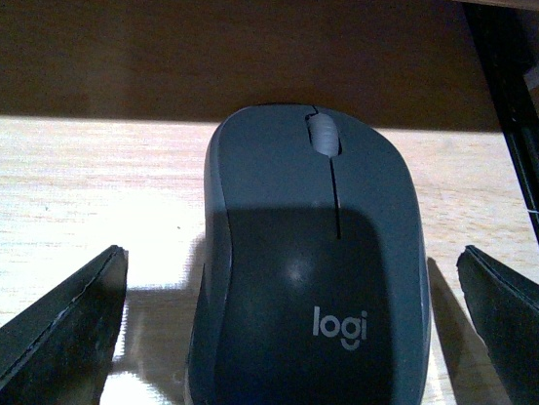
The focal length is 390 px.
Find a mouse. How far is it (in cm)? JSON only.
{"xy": [313, 304], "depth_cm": 8.1}
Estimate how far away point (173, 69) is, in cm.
13.6
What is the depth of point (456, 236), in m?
0.127
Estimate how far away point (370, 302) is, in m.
0.083
